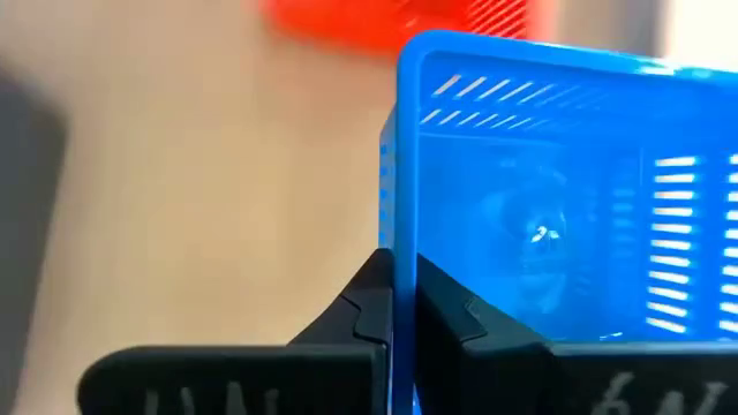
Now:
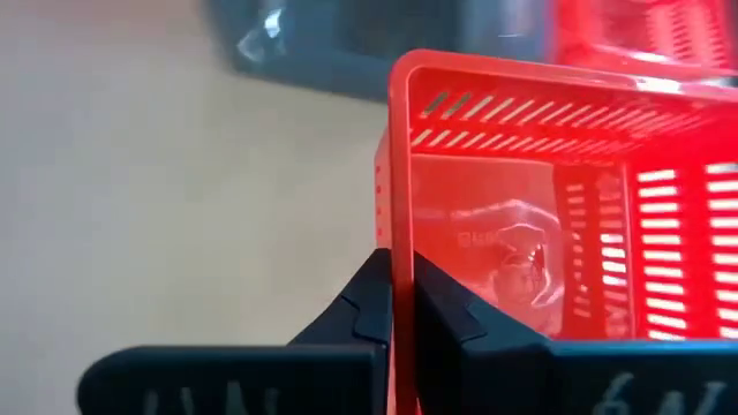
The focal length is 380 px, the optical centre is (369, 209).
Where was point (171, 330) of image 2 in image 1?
[219, 20]
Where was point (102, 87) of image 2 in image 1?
out of view
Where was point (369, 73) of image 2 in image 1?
out of view
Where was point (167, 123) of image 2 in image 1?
out of view
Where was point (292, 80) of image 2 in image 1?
out of view
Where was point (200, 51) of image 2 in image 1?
out of view
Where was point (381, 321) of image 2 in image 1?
on the gripper
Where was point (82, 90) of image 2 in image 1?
out of view
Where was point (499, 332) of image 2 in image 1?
on the gripper
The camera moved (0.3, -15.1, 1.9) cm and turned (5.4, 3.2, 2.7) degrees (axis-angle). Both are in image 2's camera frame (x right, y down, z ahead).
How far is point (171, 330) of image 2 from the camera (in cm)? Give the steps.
Same point in image 1: (219, 20)
Lens distortion: small
Without the rotation = (219, 20) rotated by (-5.4, -3.2, -2.7) degrees = (193, 66)
Shift in y = 66 - 330 = -264 px
Pixels from centre = 66 - 209 = -143 px
Depth = (focal length · move down - pixels from centre · move ahead) / shift = (380 · (-15.1) - (-143) · 1.9) / (-264) = (-5738 - (-271.7)) / (-264) = -5466.3 / (-264) = 20.7 cm
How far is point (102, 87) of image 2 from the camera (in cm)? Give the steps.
Same point in image 1: out of view, so can't triangulate
Depth ≈ 21.3 cm
